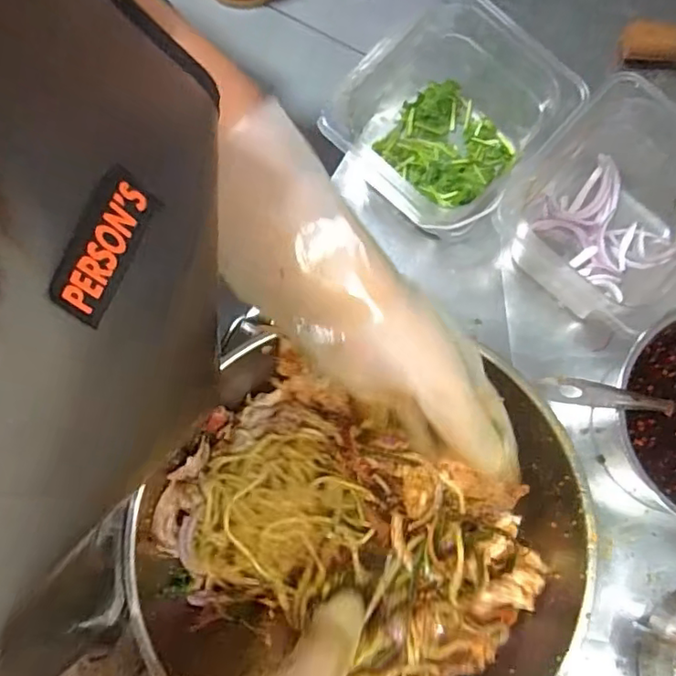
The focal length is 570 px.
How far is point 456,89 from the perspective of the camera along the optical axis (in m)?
0.571

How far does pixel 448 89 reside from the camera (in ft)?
1.873

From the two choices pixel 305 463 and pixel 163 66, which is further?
pixel 305 463

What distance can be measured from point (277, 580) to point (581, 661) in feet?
0.929

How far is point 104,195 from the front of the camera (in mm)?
245

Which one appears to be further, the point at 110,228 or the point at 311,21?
the point at 311,21

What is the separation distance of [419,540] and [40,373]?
0.871ft

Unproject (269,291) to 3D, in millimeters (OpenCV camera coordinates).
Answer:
(-42, -28, 358)

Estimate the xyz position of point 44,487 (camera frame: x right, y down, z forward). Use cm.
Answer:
(-11.8, 6.1, 23.9)

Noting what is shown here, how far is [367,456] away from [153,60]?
0.279m

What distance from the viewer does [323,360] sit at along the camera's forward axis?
0.373 m

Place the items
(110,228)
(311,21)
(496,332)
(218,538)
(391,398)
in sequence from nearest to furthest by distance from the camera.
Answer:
(110,228)
(391,398)
(218,538)
(496,332)
(311,21)

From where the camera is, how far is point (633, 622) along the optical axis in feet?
1.521

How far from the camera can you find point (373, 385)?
370mm

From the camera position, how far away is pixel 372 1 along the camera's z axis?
1608mm

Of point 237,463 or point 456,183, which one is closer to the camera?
point 237,463

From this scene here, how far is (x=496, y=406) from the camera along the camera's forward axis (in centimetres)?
40.2

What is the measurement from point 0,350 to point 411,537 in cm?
27.9

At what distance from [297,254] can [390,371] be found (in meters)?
0.091

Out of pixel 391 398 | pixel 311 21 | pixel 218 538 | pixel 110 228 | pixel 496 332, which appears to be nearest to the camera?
pixel 110 228

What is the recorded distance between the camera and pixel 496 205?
1.482 feet

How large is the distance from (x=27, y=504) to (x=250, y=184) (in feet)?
0.629

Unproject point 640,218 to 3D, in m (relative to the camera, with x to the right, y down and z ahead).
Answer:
(0.292, -0.114, 0.541)
